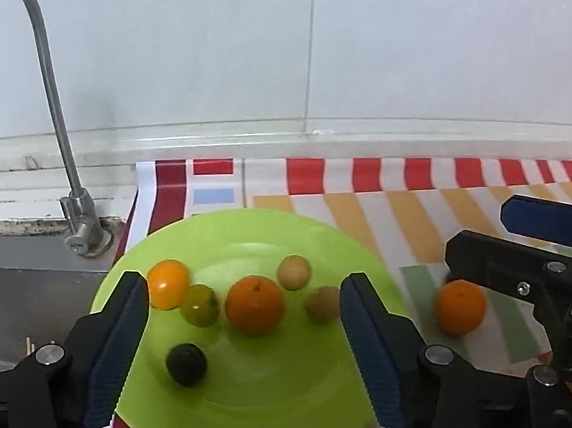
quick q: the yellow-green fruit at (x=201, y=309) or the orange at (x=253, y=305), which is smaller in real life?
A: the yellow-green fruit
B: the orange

A: the yellow-green fruit

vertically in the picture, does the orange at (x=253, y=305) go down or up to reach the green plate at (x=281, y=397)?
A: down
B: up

A: down

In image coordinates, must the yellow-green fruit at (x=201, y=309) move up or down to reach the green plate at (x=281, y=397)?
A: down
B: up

A: down

